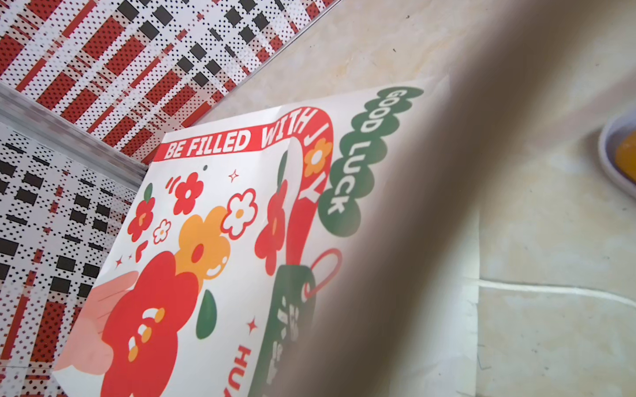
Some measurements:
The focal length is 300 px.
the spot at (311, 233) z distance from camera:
0.139 m
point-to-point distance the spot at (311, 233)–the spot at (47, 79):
0.537 m
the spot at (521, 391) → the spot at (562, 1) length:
0.292 m
